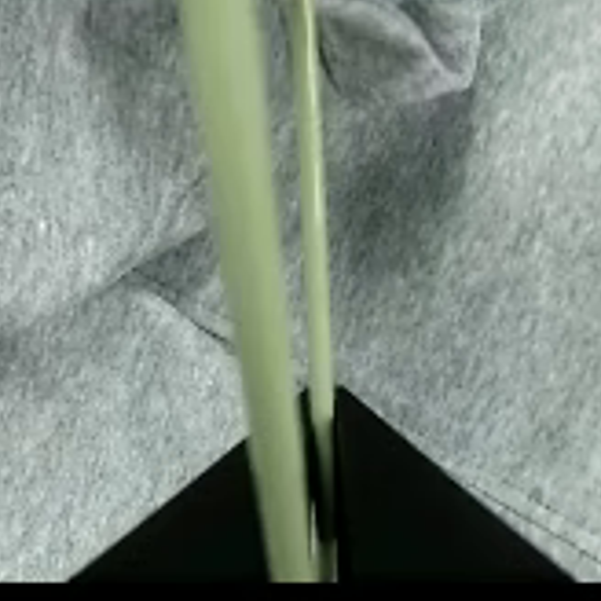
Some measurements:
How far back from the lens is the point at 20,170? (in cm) 21.9cm
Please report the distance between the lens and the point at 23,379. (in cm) 25.9cm
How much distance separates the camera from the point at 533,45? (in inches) 11.7in
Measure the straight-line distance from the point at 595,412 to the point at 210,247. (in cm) 12.9cm
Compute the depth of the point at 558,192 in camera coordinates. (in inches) 11.4in
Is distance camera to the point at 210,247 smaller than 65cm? Yep
